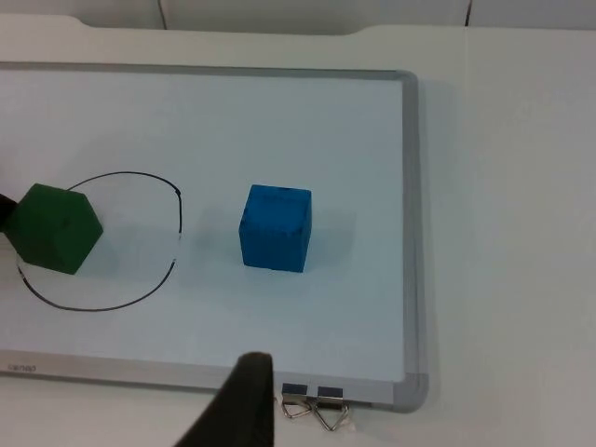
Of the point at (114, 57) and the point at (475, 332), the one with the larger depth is the point at (114, 57).
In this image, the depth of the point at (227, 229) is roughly 20 inches.
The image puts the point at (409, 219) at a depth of 20 inches.
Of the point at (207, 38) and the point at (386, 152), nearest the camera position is the point at (386, 152).
